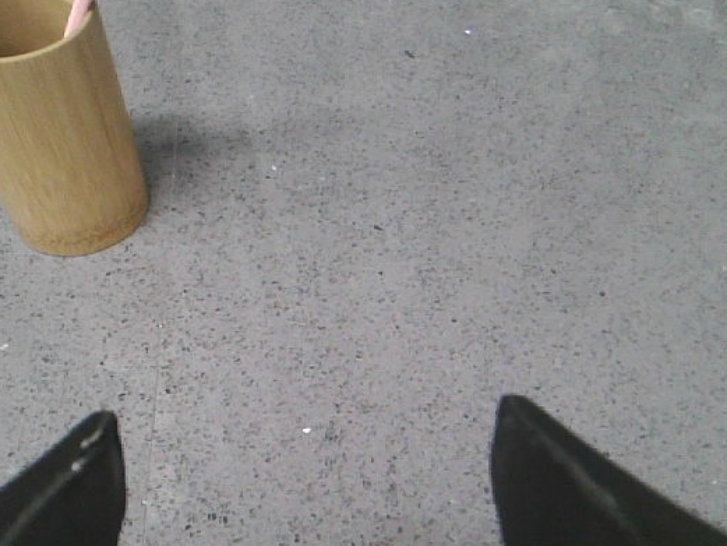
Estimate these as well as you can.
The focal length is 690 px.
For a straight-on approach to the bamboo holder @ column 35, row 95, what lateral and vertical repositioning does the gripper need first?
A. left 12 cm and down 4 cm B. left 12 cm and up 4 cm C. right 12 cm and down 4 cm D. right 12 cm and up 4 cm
B
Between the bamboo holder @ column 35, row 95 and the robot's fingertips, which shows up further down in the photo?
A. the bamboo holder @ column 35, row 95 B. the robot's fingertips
B
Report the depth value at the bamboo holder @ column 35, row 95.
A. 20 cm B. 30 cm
B
